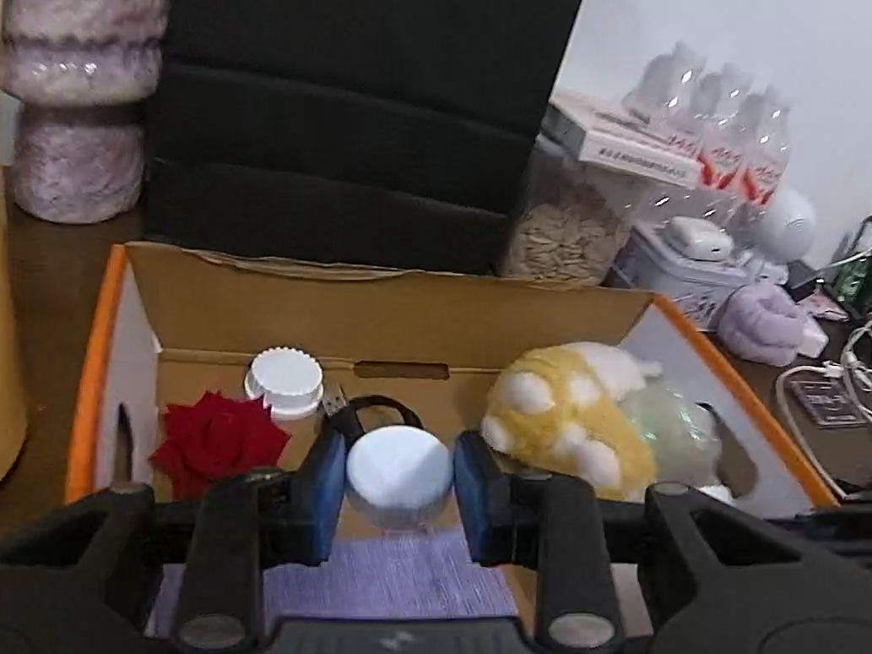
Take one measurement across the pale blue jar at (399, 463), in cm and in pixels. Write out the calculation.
Real size ≈ 2.6 cm
Edge pixels: (399, 425), (399, 531)
Apparent size = 531 - 425 = 106 px
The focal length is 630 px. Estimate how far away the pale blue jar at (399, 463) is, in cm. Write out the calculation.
Distance = focal length · real size / apparent size = 630 · 2.6 / 106 = 15.5 cm
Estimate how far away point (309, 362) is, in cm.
31.9
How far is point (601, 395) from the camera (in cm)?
29.9
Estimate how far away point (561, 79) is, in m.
0.498
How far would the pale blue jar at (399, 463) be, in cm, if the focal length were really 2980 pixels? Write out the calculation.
Distance = focal length · real size / apparent size = 2980 · 2.6 / 106 = 73.1 cm
